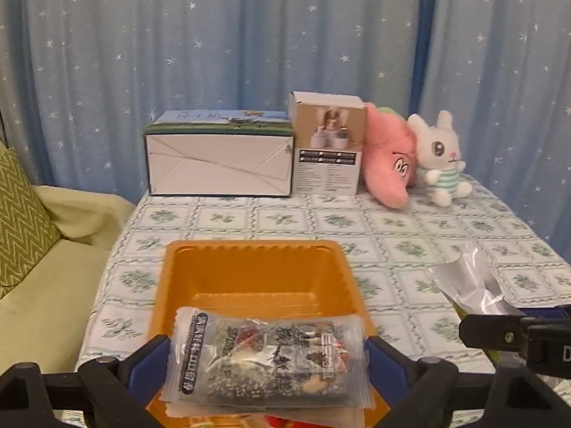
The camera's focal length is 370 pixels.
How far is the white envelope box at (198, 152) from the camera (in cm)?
67.7
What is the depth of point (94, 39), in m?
0.919
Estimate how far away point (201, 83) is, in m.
0.927
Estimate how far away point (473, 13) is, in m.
0.651
